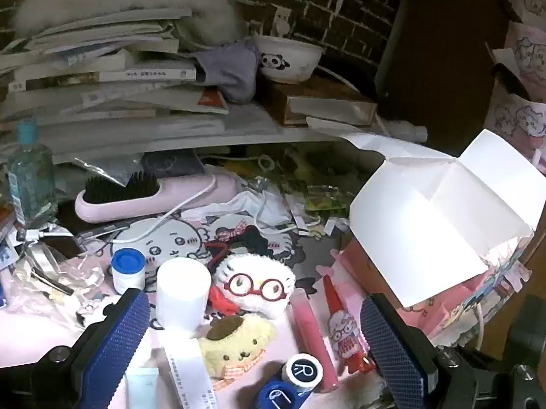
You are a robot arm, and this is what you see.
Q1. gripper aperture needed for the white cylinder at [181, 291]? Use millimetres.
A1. My estimate is 37 millimetres.

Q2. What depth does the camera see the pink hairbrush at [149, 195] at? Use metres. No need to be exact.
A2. Roughly 0.31 metres.

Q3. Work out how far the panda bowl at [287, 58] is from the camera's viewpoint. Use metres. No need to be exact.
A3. Estimated at 0.38 metres.

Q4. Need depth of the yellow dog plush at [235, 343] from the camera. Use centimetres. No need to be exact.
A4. Its depth is about 20 centimetres.

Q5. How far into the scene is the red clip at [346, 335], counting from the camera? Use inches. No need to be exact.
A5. 9 inches, roughly.

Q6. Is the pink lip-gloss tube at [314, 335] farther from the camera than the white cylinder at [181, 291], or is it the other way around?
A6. The pink lip-gloss tube is the farther one.

